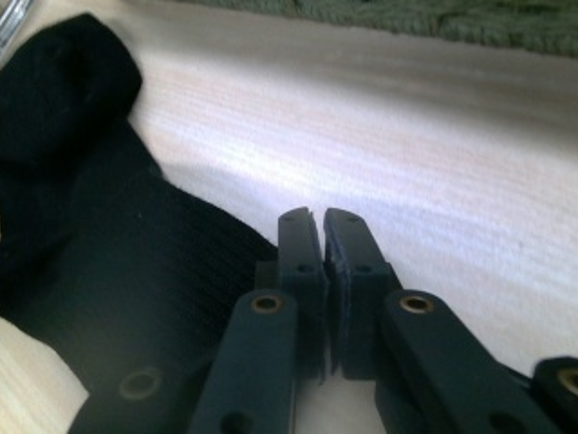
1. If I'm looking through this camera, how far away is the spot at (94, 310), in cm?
12.2
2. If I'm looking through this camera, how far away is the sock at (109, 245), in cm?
13.3
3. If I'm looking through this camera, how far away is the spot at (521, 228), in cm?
10.0
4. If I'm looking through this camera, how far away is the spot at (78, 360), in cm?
11.6
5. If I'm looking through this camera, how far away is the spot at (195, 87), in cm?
15.6
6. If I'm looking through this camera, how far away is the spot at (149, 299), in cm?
11.2
